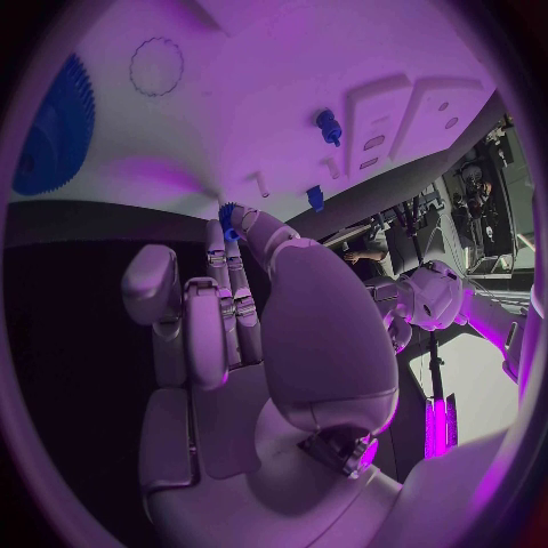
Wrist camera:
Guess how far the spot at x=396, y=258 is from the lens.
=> About 1.063 meters
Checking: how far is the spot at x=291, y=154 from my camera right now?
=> About 0.120 meters
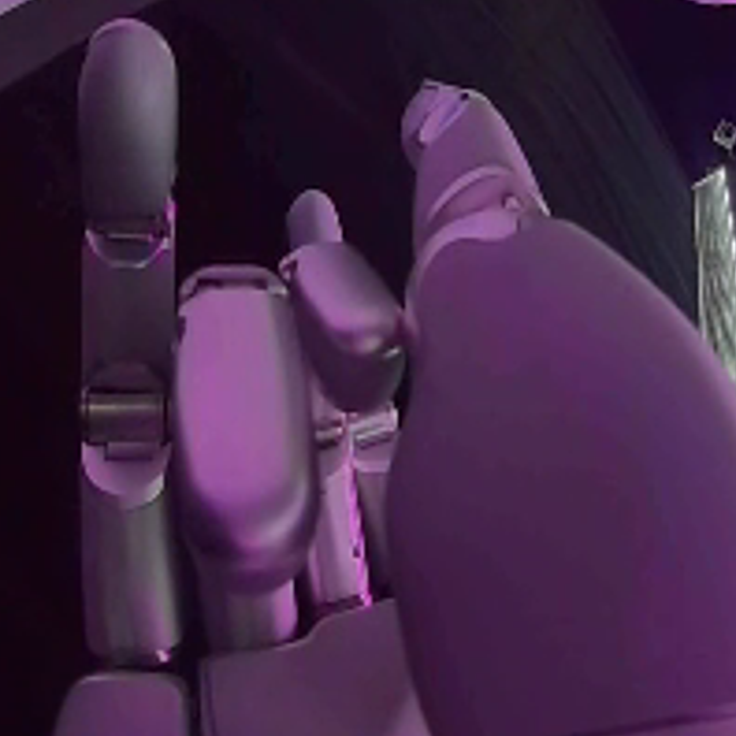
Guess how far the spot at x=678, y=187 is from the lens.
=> About 2.223 meters
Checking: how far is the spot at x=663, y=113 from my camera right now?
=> About 2.190 meters
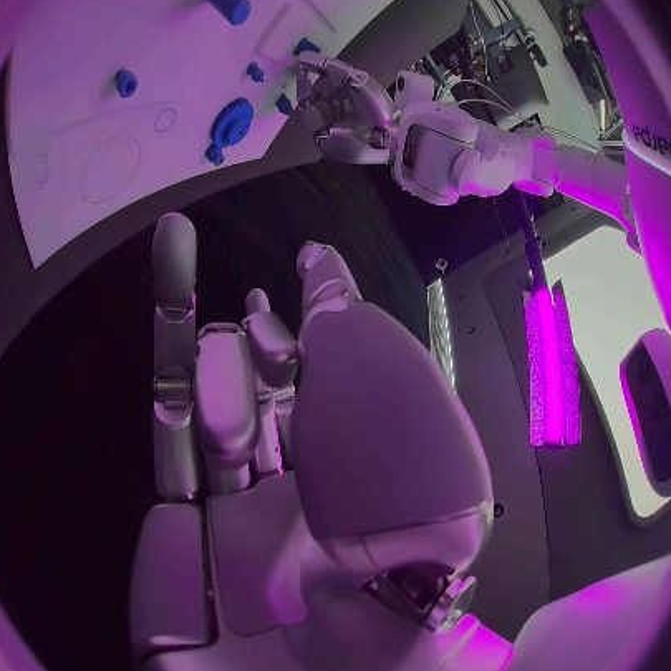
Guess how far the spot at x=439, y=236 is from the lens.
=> About 2.399 meters
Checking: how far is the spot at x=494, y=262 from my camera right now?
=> About 2.008 meters
